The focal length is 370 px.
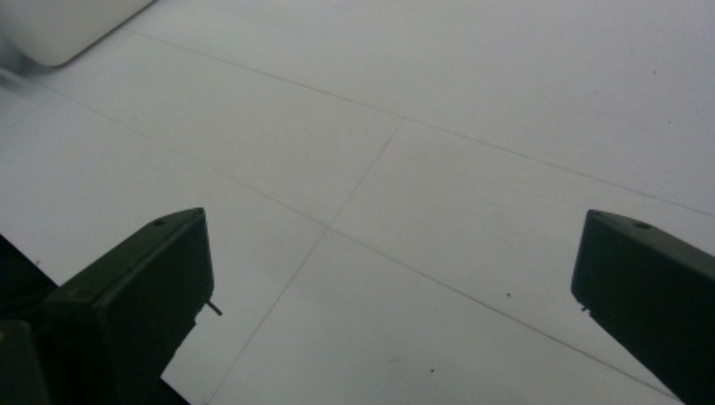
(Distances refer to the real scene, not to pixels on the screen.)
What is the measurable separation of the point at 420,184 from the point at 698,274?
0.155 metres

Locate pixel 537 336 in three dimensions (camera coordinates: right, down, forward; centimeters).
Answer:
(8.1, 5.9, 16.2)

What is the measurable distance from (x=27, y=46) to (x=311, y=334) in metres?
0.367

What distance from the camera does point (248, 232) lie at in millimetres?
217

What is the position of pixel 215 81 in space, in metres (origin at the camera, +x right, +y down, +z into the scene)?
(-0.115, -0.099, 0.298)

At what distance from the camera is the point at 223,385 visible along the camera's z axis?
17.4cm

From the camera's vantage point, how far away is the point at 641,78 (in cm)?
22.9

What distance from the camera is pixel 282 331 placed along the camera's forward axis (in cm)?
18.3

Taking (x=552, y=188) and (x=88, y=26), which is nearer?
(x=552, y=188)

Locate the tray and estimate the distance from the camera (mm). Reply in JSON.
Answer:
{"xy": [68, 26], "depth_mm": 333}

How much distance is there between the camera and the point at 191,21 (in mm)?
356

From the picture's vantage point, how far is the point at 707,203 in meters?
0.181

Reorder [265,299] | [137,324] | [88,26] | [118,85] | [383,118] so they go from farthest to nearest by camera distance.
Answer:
[88,26] → [118,85] → [383,118] → [265,299] → [137,324]

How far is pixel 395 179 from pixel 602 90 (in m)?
0.144

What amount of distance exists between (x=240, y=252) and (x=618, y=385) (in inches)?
7.49

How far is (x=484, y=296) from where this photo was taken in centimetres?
17.6

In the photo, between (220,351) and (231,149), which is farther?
(231,149)

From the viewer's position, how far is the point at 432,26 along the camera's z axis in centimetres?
29.1
